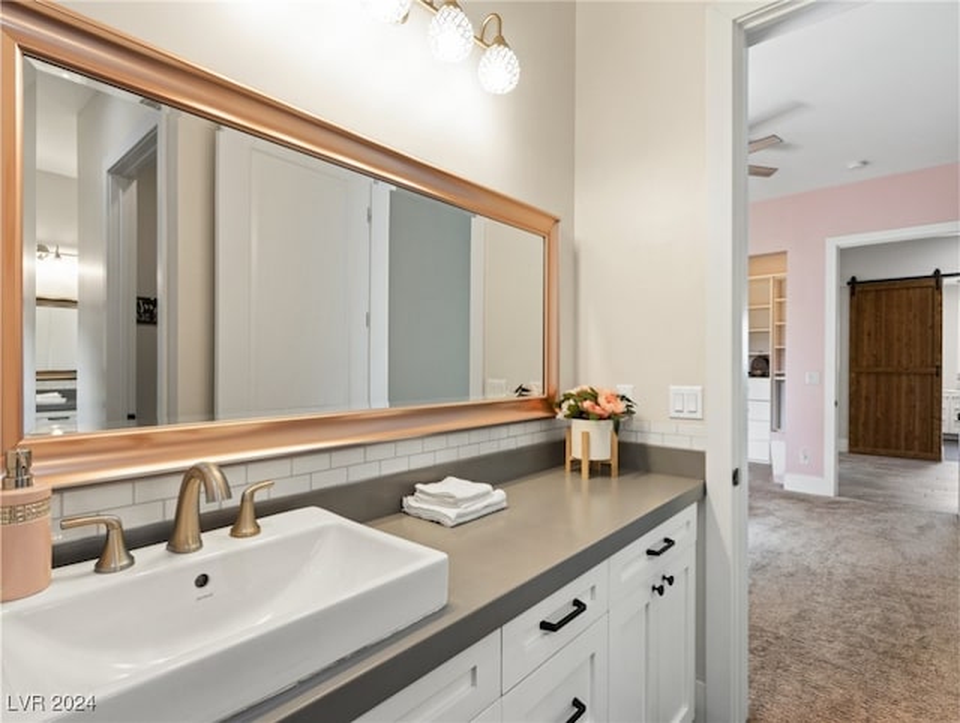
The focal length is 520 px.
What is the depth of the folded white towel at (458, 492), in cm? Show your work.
Edges: (416, 484), (485, 497)
Physical size ≈ 17.8 cm
Size in pixels = √((485 - 416)² + (497 - 484)²) = 70 px
Depth = focal length · physical size / size in pixels = 520 · 17.8 / 70 = 132.2 cm
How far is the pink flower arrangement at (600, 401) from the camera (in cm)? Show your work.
Edges: (556, 402), (634, 404)
Physical size ≈ 27.0 cm
Size in pixels = √((634 - 556)² + (404 - 402)²) = 78 px
Depth = focal length · physical size / size in pixels = 520 · 27.0 / 78 = 180.0 cm
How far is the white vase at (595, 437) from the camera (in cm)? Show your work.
Edges: (570, 427), (613, 427)
Physical size ≈ 15.1 cm
Size in pixels = 613 - 570 = 43 px
Depth = focal length · physical size / size in pixels = 520 · 15.1 / 43 = 182.6 cm
